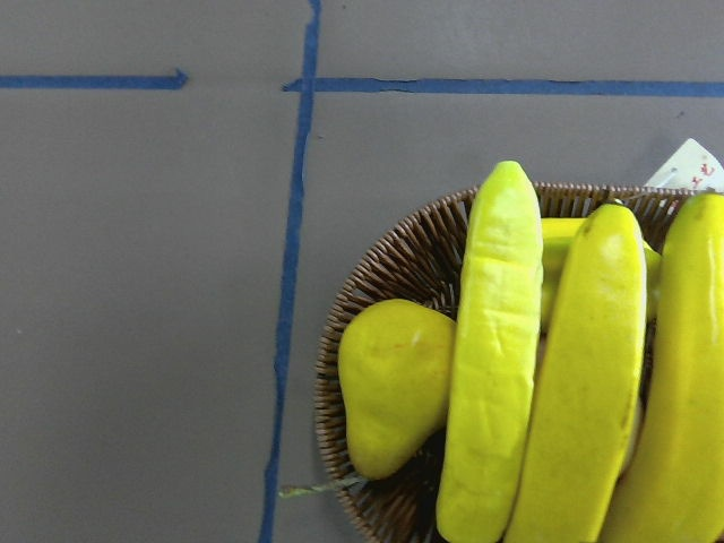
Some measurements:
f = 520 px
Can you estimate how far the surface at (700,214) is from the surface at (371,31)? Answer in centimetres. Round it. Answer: 24 cm
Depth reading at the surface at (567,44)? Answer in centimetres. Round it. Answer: 35 cm
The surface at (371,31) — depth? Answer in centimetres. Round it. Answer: 36 cm
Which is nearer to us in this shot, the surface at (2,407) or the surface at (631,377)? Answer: the surface at (631,377)
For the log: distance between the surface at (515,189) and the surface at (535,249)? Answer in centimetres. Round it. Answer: 3 cm
